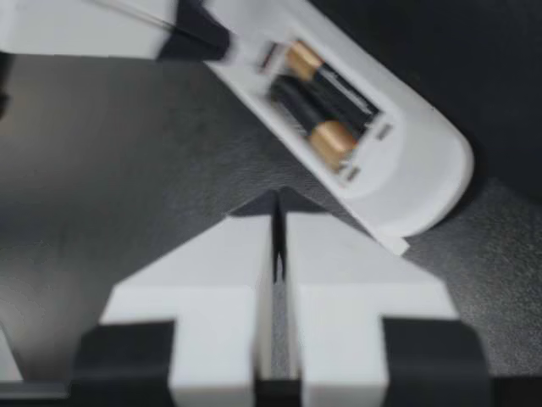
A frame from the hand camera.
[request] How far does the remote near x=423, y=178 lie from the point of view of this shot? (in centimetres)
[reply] Approx. 18.7 cm.
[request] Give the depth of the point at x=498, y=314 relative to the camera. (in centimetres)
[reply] Approx. 18.9 cm.
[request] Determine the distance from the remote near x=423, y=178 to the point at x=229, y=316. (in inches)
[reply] Approx. 5.5 in.
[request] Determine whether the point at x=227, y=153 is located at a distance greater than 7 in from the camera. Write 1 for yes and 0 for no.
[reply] 1
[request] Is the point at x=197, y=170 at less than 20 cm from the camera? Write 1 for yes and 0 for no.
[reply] 0
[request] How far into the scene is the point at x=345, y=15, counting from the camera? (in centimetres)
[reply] Approx. 22.1 cm.
